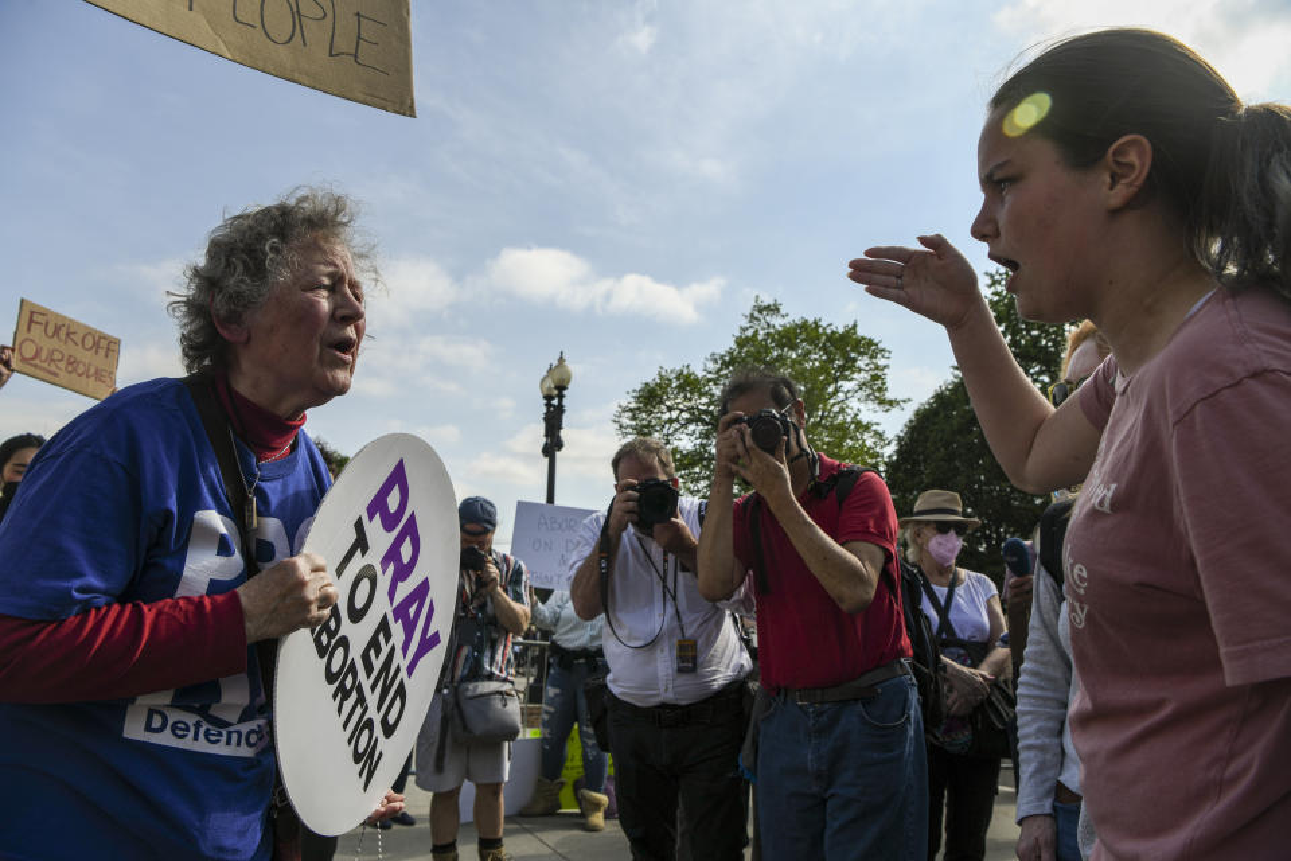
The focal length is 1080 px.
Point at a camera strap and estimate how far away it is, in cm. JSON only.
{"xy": [605, 587], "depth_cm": 252.1}
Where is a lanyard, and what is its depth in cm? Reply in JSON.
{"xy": [664, 581], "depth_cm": 248.2}
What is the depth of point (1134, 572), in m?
1.02
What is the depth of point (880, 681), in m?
1.90
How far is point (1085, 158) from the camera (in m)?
1.13
